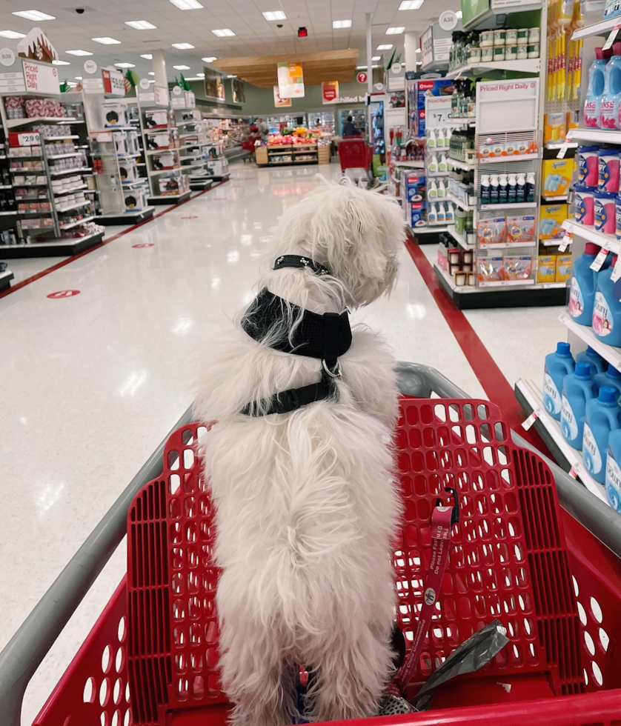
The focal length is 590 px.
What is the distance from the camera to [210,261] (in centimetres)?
752

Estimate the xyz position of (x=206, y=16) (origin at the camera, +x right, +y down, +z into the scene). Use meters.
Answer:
(-2.45, -8.16, 13.92)

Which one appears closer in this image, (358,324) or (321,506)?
(321,506)

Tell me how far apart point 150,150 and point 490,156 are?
34.5ft

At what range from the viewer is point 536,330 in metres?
4.37

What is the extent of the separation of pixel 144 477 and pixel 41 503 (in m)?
1.69

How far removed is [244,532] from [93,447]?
93.8 inches

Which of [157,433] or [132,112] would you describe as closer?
[157,433]

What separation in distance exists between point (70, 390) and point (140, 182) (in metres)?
8.38

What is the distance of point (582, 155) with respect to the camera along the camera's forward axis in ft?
8.06

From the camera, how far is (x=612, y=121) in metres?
2.18

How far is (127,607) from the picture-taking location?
1192mm

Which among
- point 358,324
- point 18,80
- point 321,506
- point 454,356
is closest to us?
point 321,506

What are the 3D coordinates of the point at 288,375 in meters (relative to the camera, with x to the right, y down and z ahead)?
(-0.04, 0.02, 1.09)

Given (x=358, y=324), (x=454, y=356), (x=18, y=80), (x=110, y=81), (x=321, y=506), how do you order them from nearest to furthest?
(x=321, y=506) < (x=358, y=324) < (x=454, y=356) < (x=18, y=80) < (x=110, y=81)

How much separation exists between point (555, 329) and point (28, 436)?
3.60 meters

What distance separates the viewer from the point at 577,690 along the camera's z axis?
1229mm

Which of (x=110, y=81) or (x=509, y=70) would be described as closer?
(x=509, y=70)

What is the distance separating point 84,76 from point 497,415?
11.8 metres

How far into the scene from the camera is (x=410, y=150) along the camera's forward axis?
26.3 feet

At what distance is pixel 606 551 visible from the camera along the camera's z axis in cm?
218

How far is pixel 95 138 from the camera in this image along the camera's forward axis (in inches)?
420

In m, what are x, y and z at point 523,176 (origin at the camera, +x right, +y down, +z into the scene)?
(1.61, -1.41, 4.47)
